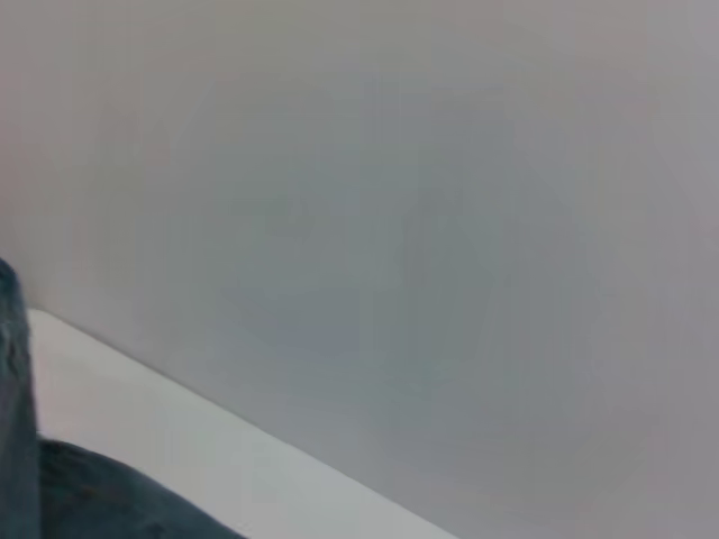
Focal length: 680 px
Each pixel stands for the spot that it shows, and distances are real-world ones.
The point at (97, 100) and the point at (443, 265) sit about 42.3 centimeters from each other.
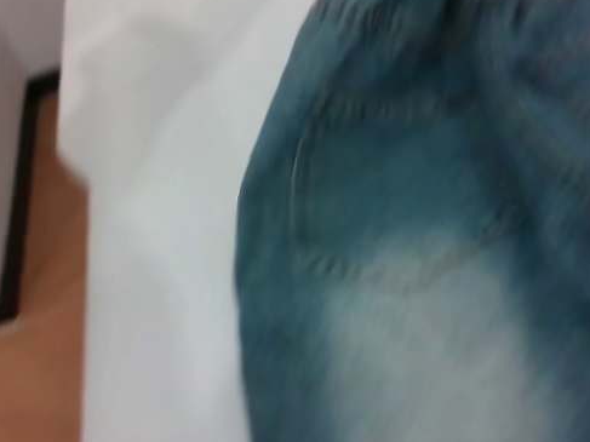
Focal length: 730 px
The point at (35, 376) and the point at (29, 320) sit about 14.4 centimeters from each other.
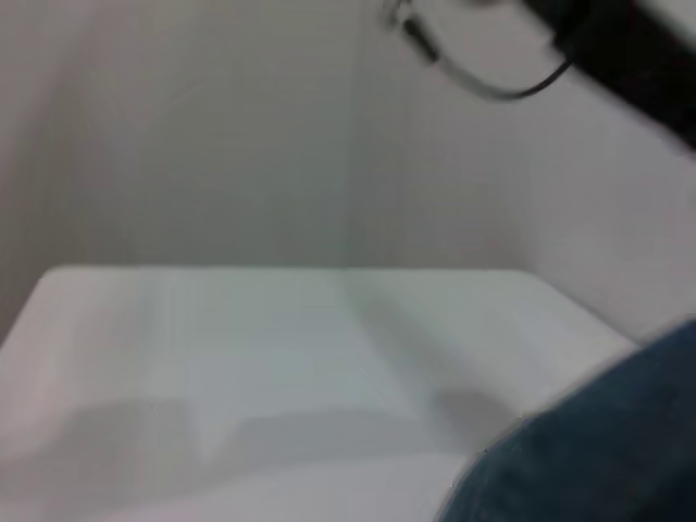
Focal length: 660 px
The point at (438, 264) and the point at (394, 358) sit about 54.9 centimeters from each other.
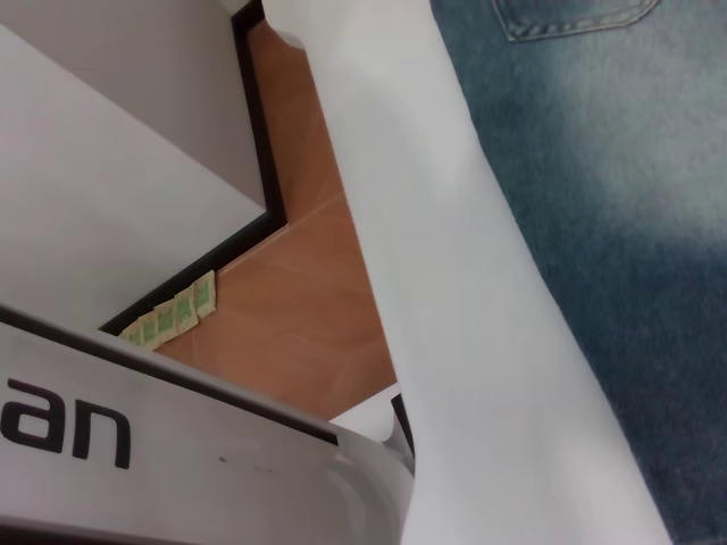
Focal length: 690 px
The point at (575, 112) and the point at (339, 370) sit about 103.5 centimeters from each other.
